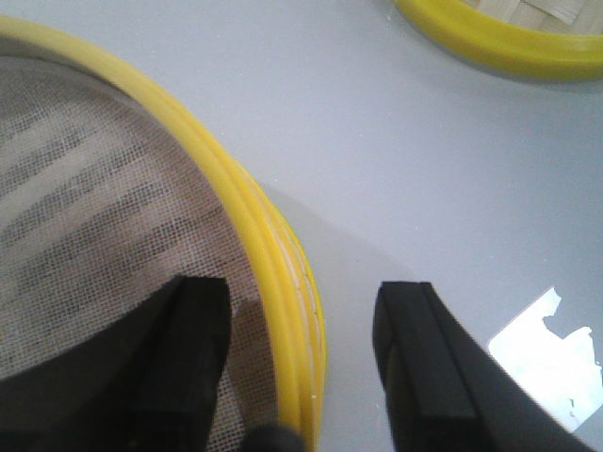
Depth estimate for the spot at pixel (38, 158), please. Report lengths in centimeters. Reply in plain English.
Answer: In camera coordinates, the spot at pixel (38, 158) has a depth of 15.0 cm.
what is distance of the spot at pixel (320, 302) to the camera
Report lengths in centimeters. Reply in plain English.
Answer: From where the picture was taken, the spot at pixel (320, 302) is about 22.8 cm away.
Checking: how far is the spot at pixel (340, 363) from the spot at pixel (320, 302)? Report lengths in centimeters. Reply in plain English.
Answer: A string stretched from the spot at pixel (340, 363) to the spot at pixel (320, 302) would measure 3.0 cm.
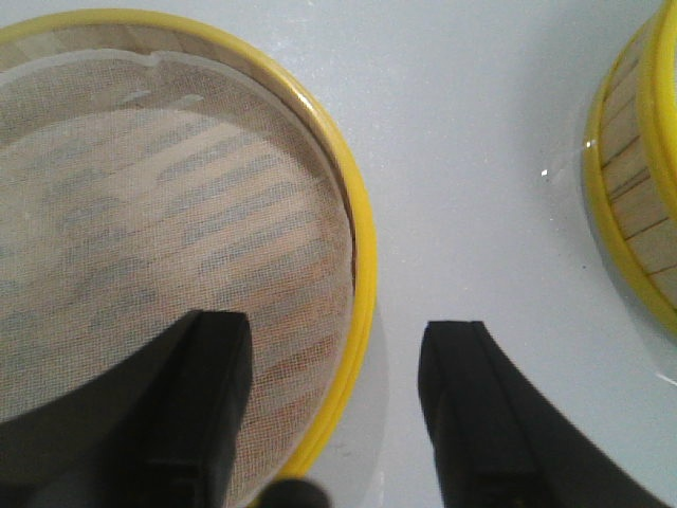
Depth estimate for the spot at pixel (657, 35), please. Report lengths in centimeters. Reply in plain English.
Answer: In camera coordinates, the spot at pixel (657, 35) has a depth of 21.2 cm.
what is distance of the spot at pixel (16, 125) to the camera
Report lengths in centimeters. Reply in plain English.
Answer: From where the picture was taken, the spot at pixel (16, 125) is about 24.4 cm away.
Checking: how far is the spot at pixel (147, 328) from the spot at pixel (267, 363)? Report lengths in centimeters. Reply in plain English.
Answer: A string stretched from the spot at pixel (147, 328) to the spot at pixel (267, 363) would measure 5.5 cm.
